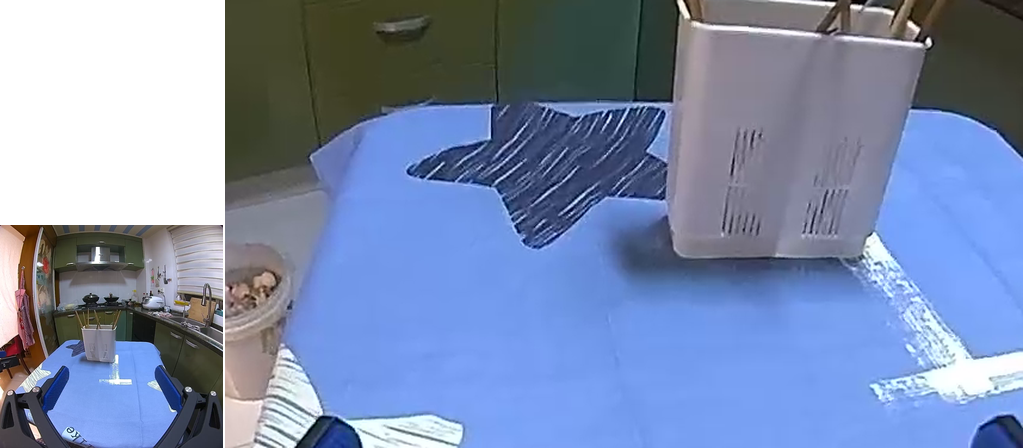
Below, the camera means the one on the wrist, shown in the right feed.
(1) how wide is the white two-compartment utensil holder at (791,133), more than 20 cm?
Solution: no
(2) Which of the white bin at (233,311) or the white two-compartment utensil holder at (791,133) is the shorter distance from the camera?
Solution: Should be the white two-compartment utensil holder.
